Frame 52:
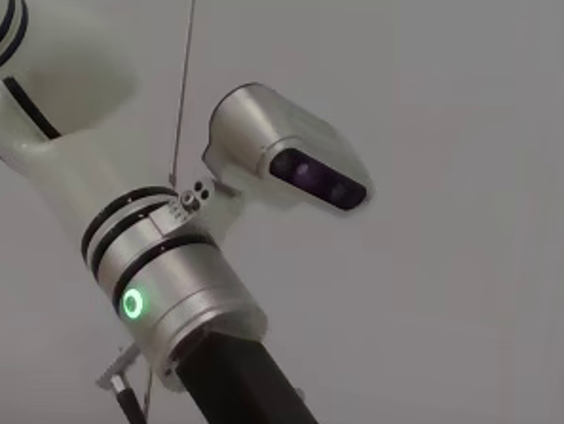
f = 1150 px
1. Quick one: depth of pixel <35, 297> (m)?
~0.756 m
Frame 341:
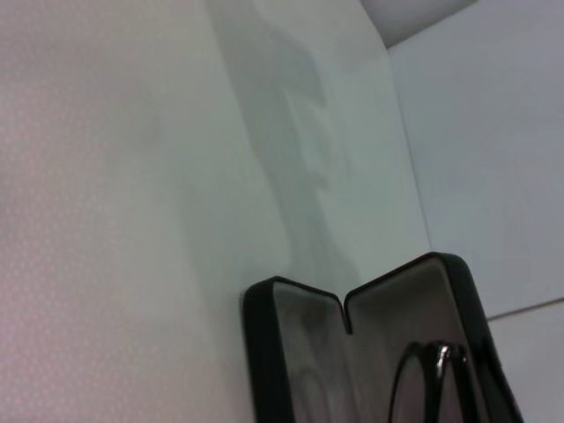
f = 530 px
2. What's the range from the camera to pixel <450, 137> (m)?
~0.532 m
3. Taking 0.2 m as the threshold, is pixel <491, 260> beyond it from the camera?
yes
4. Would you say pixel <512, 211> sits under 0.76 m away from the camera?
yes
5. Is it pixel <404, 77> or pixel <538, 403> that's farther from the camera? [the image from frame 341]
pixel <404, 77>
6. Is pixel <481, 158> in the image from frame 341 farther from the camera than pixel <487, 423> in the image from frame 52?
no
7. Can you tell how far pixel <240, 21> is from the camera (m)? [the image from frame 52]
~0.754 m
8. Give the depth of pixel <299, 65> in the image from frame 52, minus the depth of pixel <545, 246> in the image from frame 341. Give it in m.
0.309 m
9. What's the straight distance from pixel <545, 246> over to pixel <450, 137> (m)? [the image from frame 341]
~0.140 m
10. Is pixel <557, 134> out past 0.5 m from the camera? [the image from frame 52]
yes
